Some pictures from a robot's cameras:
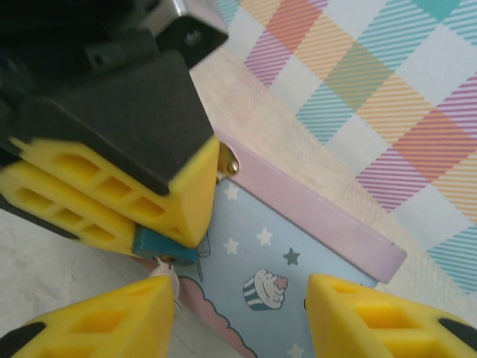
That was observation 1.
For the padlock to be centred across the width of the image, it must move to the right.
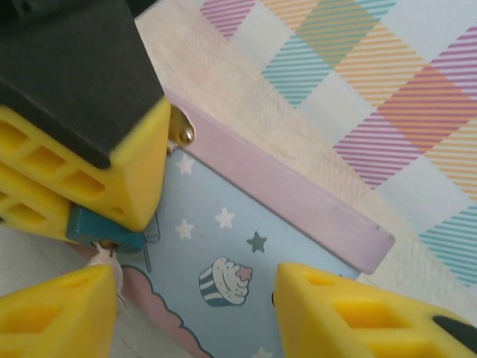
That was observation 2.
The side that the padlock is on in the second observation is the left.
